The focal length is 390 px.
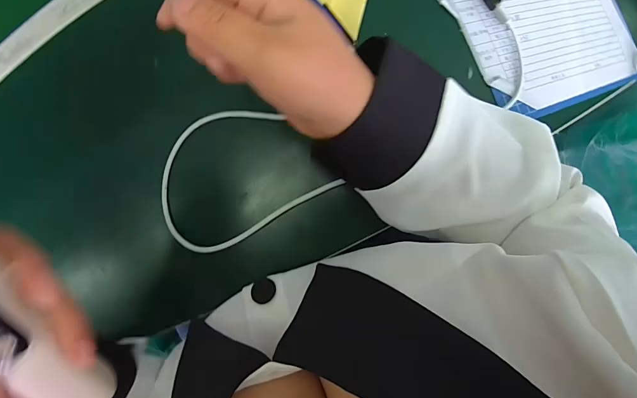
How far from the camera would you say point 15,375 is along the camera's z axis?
111mm

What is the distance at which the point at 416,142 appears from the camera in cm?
21.2

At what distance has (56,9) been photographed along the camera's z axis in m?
0.285

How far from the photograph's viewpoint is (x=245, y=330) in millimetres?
243

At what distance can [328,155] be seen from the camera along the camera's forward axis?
23.8 centimetres

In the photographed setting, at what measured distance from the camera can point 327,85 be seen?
0.172m

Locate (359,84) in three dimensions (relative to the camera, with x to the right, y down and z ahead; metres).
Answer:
(0.021, -0.056, 0.186)

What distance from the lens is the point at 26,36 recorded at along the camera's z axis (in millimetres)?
283

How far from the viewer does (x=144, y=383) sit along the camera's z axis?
23.8 centimetres

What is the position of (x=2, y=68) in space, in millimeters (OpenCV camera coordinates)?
(-319, -137, 286)

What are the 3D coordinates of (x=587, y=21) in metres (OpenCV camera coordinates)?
(0.275, -0.174, 0.292)

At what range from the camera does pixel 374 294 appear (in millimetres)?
213
